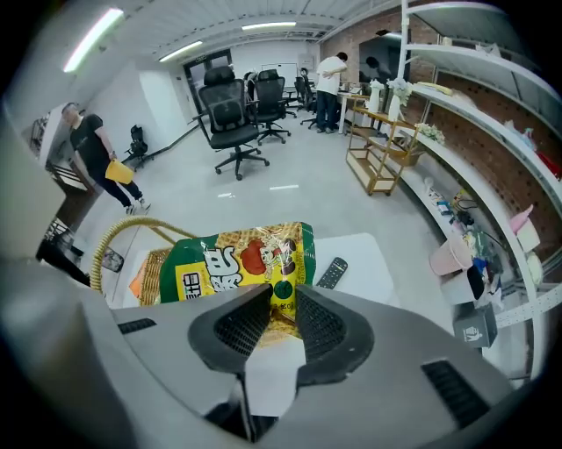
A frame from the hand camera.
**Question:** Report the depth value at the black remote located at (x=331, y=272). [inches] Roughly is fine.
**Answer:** 13 inches

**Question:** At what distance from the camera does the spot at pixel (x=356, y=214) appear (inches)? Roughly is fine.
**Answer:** 40 inches

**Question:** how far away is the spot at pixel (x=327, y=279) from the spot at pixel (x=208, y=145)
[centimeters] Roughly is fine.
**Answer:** 305 centimeters

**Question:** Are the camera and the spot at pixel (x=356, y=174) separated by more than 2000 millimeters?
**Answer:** nope

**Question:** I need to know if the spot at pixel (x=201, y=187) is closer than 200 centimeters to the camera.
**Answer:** yep

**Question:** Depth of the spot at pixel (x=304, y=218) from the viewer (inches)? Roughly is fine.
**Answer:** 40 inches

